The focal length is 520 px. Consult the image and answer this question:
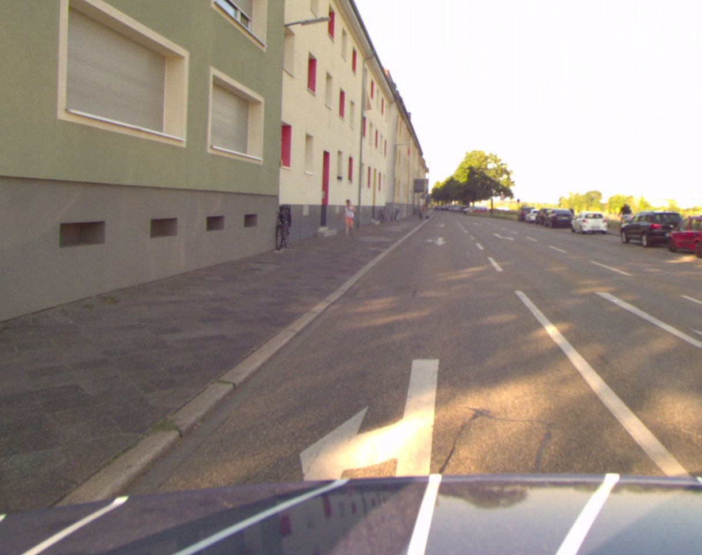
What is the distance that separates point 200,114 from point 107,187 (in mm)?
3043

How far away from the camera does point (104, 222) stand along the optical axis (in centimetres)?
806

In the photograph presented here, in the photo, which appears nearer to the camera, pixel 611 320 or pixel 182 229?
pixel 611 320

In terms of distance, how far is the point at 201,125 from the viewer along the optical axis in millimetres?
10396

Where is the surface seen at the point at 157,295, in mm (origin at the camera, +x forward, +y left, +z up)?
(9047, 2963, -234)

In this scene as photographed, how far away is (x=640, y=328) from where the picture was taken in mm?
6653

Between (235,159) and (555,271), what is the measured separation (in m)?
8.04

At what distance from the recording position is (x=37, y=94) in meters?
6.54

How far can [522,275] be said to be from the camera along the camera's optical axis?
1170 cm

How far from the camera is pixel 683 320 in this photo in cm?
726

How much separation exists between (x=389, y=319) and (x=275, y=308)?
1911mm

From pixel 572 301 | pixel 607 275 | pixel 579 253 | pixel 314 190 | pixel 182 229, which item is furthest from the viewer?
pixel 314 190

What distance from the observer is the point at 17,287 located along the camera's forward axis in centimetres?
671

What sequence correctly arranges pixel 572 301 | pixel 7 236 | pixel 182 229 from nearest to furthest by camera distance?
pixel 7 236 < pixel 572 301 < pixel 182 229

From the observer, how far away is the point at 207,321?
7672 millimetres

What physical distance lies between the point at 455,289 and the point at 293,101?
32.1ft

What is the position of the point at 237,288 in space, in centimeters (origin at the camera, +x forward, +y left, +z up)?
(1012, 196, -15)

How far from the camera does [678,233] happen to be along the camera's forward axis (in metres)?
18.5

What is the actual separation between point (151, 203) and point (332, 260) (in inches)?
249

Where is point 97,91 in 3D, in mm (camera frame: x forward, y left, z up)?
(8099, 3608, 2749)

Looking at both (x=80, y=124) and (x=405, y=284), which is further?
(x=405, y=284)

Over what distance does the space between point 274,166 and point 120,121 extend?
20.5 feet

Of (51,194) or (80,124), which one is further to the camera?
(80,124)
